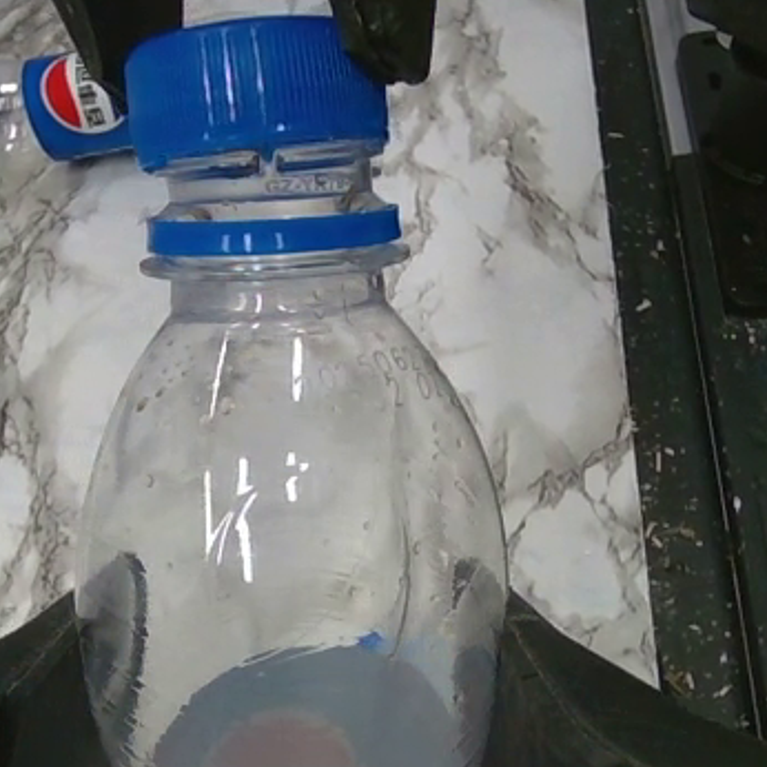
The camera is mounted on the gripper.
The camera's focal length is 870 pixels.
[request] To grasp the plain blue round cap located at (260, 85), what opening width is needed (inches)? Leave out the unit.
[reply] 0.5
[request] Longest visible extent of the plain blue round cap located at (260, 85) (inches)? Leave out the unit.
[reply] 1.0
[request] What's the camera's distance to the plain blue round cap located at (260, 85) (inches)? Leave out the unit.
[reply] 3.4
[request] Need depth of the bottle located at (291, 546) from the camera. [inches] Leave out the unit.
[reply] 3.8
